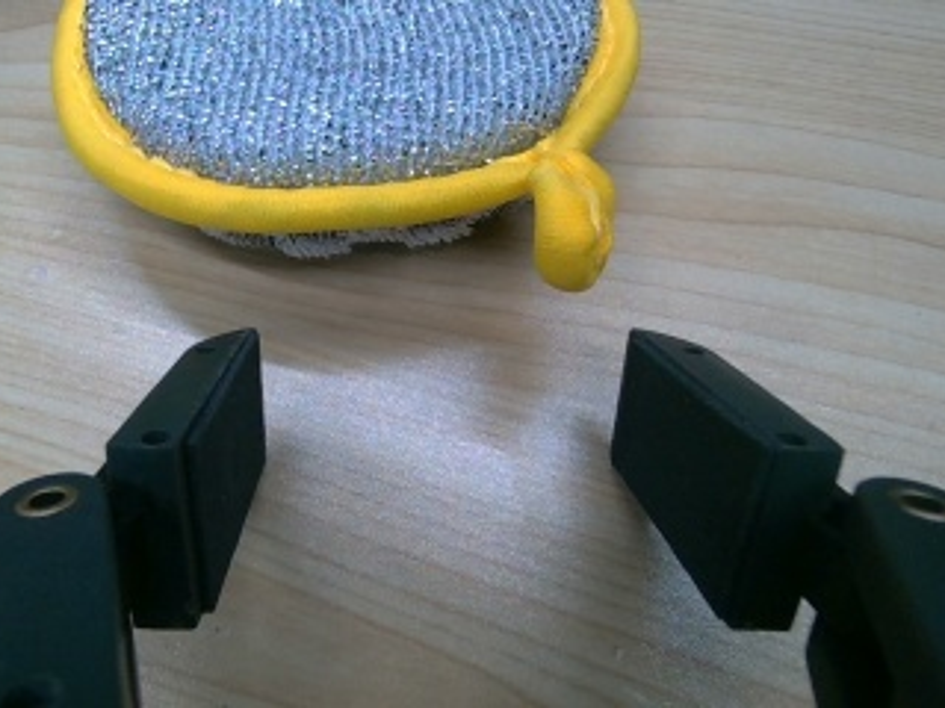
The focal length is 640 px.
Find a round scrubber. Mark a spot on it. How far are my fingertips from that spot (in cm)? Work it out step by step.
Where the fingertips would meet: at (439, 391), depth ≈ 11.2 cm
Round scrubber: at (317, 125), depth ≈ 10.6 cm
Ahead = object depth - fingertip depth = 10.6 - 11.2 = -0.6 cm
Right of the fingertips ≈ -2.1 cm
Down from the fingertips ≈ -4.4 cm
Total distance = sqrt(ahead^2 + right^2 + down^2) = sqrt((-0.6)^2 + (-2.1)^2 + (-4.4)^2) = 4.9 cm
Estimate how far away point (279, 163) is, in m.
0.103
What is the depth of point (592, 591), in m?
0.098
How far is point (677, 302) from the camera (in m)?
0.123
